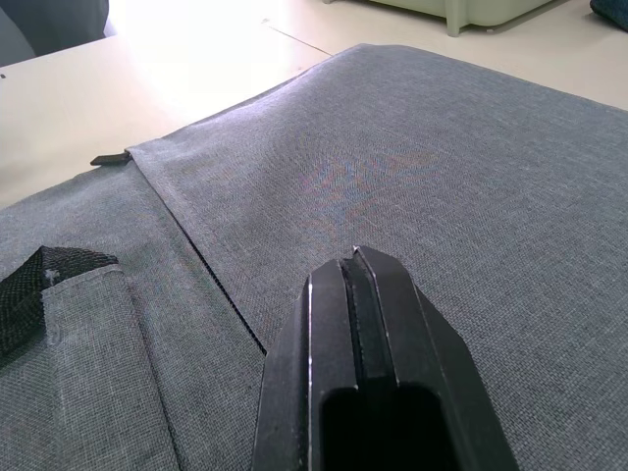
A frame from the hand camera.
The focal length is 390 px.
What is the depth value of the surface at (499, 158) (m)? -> 0.150 meters
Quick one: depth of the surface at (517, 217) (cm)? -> 12.5 centimeters
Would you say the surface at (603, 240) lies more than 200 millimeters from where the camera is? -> No
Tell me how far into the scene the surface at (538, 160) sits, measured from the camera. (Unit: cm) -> 14.7 centimeters
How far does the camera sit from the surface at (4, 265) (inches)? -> 6.2 inches
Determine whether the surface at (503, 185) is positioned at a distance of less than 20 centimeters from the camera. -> Yes
